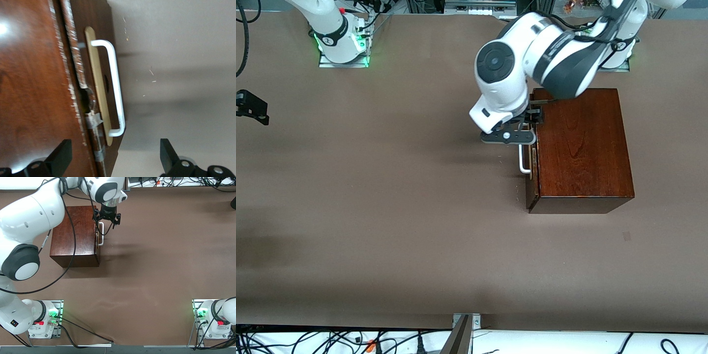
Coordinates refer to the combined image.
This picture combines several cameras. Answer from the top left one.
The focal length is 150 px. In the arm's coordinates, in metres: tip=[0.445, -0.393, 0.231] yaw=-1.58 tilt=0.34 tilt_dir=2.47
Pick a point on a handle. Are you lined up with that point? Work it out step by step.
Handle: pixel (116, 91)
Spot straight below the gripper: (141, 77)
Offset right in the picture ≈ -0.022 m
Offset up in the picture ≈ 0.023 m (measured in the arm's xy plane; from this camera angle, the point appears below the landing spot)
Picture right, in the arm's axes = (cos(yaw), sin(yaw)) = (cos(-1.58), sin(-1.58)) = (-0.009, -1.000)
Picture up, in the arm's axes = (-sin(yaw), cos(yaw)) = (1.000, -0.009)
Move = offset right * picture right + offset up * picture up = -0.022 * (-0.009, -1.000) + 0.023 * (1.000, -0.009) = (0.023, 0.022) m
New position = tip + move = (0.445, -0.393) + (0.023, 0.022) = (0.468, -0.371) m
Length of the move = sqrt(0.023^2 + 0.022^2) = 0.032 m
Lined up (within 0.02 m)? 0.032 >= 0.02, so no
